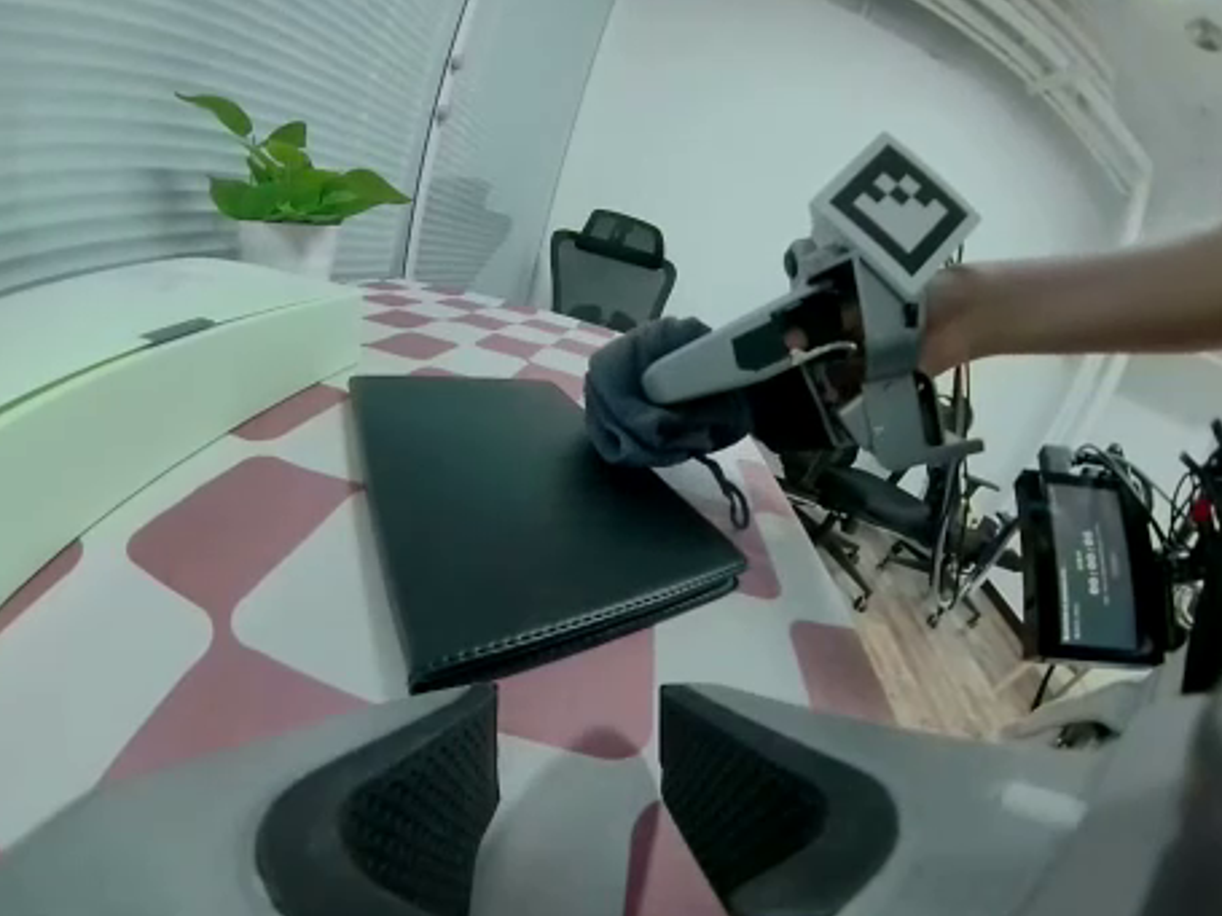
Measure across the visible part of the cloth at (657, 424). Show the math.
True size ~ 9.5 cm
Opposite edges: (586, 424), (750, 424)
Apparent size = 750 - 586 = 164 px
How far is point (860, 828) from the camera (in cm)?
4.3
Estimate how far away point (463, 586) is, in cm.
12.9
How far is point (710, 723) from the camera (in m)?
0.09
